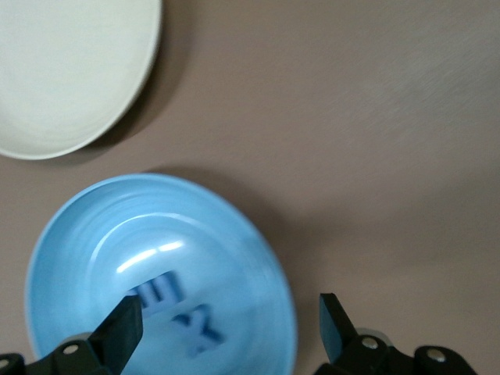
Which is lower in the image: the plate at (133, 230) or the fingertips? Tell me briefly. The fingertips are lower in the image.
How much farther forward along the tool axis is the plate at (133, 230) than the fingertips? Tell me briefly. About 61 mm.
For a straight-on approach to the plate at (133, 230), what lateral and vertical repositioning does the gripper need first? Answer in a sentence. It needs 76 mm to the left and 23 mm up.
